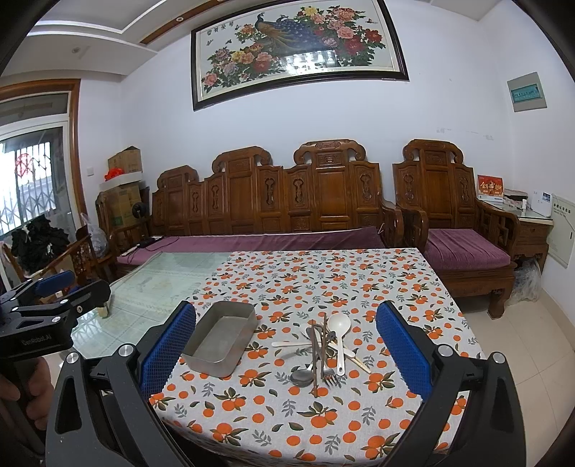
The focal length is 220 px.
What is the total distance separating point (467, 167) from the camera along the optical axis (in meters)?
1.19

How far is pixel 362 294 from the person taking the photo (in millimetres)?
616

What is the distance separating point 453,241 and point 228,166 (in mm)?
1725

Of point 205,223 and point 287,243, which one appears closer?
point 287,243

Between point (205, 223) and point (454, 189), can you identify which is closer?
point (454, 189)

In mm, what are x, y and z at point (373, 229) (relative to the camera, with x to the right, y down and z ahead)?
(586, -88, 1400)

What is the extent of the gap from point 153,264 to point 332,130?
1.47 meters

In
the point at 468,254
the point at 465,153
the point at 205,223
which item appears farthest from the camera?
the point at 205,223

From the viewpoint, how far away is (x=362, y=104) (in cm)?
132.1

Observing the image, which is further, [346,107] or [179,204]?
[179,204]

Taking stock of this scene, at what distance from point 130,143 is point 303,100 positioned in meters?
2.00

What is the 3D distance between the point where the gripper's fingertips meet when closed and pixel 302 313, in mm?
471

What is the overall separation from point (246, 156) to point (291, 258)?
43.14 inches

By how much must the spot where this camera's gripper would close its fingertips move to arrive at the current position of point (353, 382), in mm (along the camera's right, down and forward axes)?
(126, 228, 217)

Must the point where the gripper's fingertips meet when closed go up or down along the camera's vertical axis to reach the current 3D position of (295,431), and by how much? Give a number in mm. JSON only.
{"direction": "down", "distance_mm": 272}

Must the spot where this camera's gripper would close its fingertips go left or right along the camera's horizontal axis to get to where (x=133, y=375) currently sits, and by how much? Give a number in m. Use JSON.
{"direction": "left", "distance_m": 0.058}

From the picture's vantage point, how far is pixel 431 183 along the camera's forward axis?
131.3 cm

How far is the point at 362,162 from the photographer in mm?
1437

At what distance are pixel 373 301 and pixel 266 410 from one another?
407 mm

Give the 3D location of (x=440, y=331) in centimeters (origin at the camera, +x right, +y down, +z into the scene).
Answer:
(37.0, 21.4, 40.4)

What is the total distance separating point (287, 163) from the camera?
5.285 feet

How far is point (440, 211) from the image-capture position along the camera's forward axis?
1321 mm

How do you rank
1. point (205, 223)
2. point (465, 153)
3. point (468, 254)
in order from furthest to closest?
point (205, 223) → point (465, 153) → point (468, 254)

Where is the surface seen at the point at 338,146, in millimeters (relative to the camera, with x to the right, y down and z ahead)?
(376, -685, 1452)

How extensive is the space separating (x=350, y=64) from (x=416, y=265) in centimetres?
150.3

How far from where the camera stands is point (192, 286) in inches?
30.65

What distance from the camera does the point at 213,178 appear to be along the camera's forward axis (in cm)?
176.1
